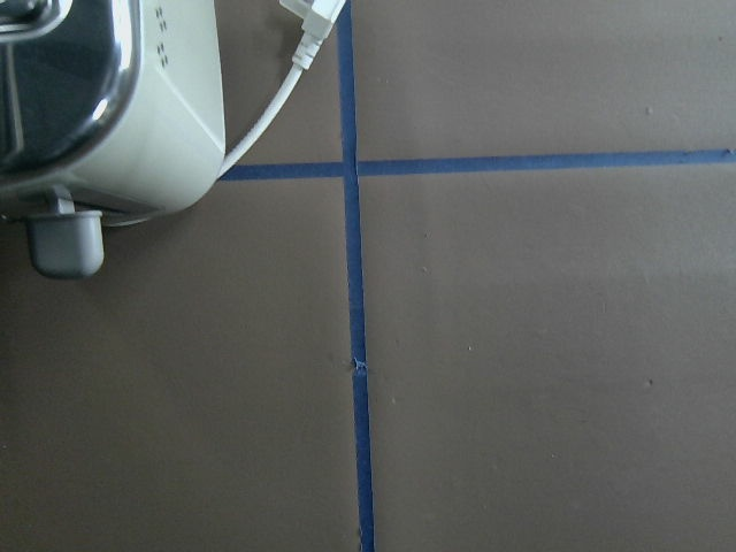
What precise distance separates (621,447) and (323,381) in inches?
8.48

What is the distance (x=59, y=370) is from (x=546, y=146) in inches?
13.87

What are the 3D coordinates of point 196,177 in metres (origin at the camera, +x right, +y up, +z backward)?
(-0.093, 0.055, -0.289)

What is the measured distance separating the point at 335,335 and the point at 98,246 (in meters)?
0.176

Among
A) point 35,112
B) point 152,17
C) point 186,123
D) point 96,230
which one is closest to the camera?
point 35,112

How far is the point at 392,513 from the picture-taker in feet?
1.206

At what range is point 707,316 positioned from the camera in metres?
0.375

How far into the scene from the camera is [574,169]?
0.361m

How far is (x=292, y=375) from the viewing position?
0.357 meters

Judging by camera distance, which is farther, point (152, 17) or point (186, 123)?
point (186, 123)

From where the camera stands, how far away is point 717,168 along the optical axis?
36.9 cm

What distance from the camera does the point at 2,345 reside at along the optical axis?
13.43 inches

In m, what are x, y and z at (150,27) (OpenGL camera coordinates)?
(-0.075, 0.086, -0.182)

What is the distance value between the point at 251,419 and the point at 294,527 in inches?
3.17

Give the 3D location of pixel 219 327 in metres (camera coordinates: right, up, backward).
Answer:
(-0.098, -0.032, -0.351)

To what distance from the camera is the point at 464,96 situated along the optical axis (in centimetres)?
35.3

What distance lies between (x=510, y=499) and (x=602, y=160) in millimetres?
242

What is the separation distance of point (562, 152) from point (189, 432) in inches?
12.28

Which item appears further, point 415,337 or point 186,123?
point 415,337

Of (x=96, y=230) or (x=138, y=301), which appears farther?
(x=138, y=301)

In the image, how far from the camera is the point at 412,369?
362mm

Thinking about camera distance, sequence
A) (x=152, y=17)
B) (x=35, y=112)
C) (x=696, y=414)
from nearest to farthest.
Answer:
(x=35, y=112) < (x=152, y=17) < (x=696, y=414)

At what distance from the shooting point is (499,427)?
1.212 ft
